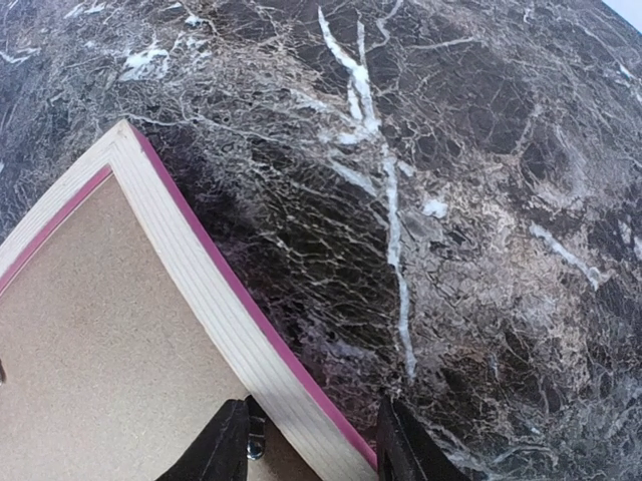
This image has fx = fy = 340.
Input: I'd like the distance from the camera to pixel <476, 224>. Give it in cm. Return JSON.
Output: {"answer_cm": 11.7}
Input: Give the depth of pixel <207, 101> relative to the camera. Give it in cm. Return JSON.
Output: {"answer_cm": 13.7}
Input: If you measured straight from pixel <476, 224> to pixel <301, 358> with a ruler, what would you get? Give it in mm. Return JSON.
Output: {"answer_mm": 79}
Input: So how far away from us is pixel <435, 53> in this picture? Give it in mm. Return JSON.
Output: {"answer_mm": 134}
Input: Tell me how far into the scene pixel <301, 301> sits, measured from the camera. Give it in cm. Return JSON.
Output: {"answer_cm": 11.7}
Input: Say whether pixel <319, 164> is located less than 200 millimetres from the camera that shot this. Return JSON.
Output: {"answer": true}
